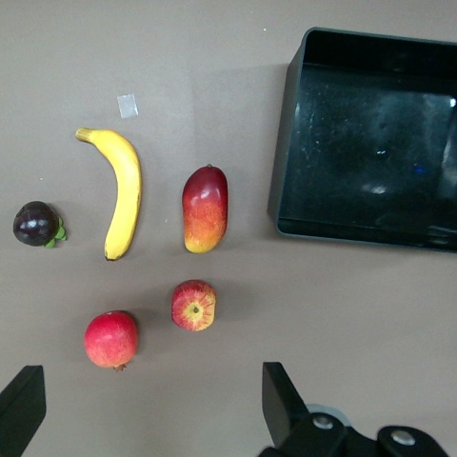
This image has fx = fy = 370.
required lateral move for the box at (x=287, y=143) ... right
gripper line to the box at (x=287, y=143), vertical (wrist cam) ... up 148 millimeters
the box at (x=287, y=143) along-axis offset from the jaw tips ... 313 millimeters
